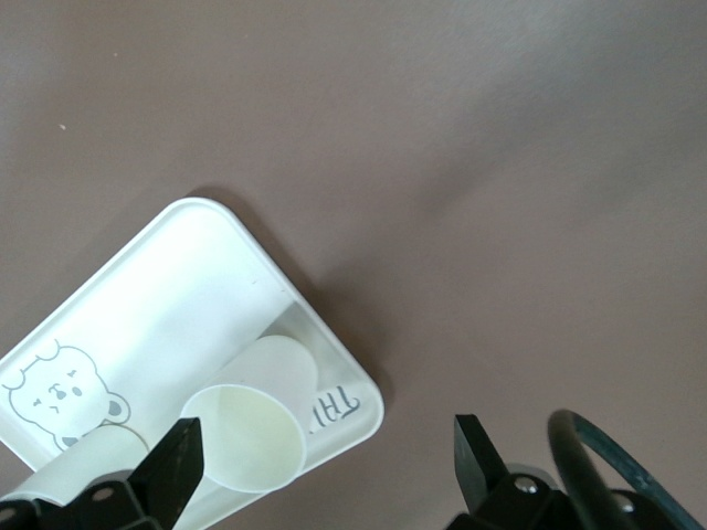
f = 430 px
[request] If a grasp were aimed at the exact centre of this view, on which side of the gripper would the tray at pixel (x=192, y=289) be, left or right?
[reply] Left
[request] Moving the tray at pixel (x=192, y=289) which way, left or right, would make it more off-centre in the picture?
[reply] Left
